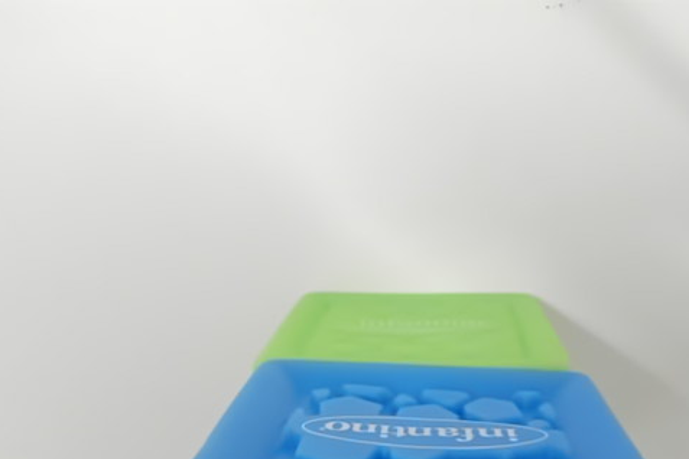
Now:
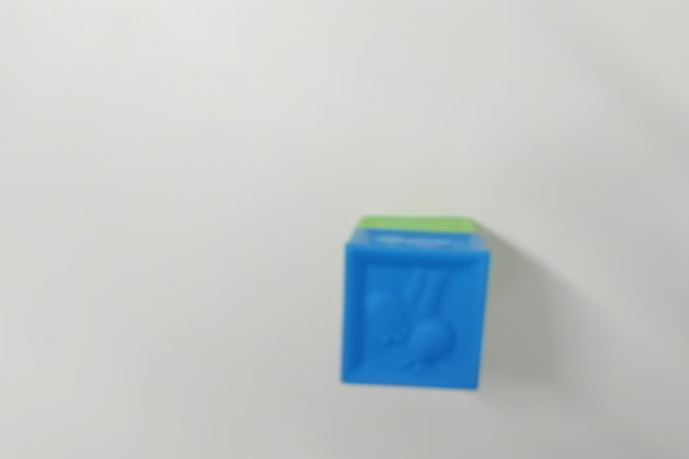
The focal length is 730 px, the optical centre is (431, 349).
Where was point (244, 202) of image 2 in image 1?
[37, 265]
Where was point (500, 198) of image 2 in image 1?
[606, 255]
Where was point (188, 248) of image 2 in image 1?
out of view
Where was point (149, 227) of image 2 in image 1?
out of view
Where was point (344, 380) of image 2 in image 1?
out of view
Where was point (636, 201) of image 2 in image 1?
out of view
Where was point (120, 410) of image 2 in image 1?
out of view
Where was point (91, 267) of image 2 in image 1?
out of view
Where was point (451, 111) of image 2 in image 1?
[501, 59]
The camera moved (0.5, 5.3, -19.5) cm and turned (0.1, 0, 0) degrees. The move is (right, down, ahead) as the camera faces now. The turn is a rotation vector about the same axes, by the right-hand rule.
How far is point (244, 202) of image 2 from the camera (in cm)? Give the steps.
In image 1: (37, 265)
Lens distortion: small
Corrected for the turn = (37, 265) rotated by (-0.1, 0, 0) degrees = (37, 266)
Shift in x = 37 - 244 = -207 px
Pixels from centre = 37 - 431 = -394 px
Depth = (focal length · move right - pixels from centre · move ahead) / shift = (730 · 0.5 - (-394) · (-19.5)) / (-207) = (365 - 7683) / (-207) = -7318 / (-207) = 35.4 cm
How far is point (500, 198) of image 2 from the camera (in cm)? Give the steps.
In image 1: (606, 255)
Lens distortion: small
Corrected for the turn = (606, 255) rotated by (-0.1, 0, 0) degrees = (606, 256)
Shift in x = 606 - 500 = 106 px
Pixels from centre = 606 - 431 = 175 px
Depth = (focal length · move right - pixels from centre · move ahead) / shift = (730 · 0.5 - 175 · (-19.5)) / 106 = (365 - (-3412.5)) / 106 = 3777.5 / 106 = 35.6 cm
